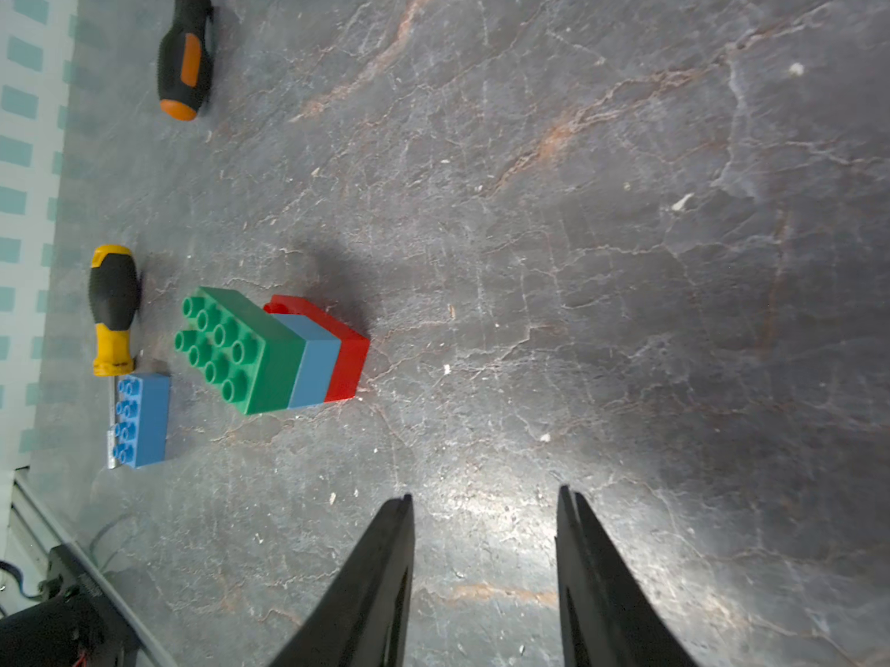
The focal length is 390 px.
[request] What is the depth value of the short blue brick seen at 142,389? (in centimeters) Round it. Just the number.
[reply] 31
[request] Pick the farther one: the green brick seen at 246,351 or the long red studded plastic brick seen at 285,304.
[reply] long red studded plastic brick
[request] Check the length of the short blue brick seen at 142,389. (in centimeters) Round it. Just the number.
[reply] 7
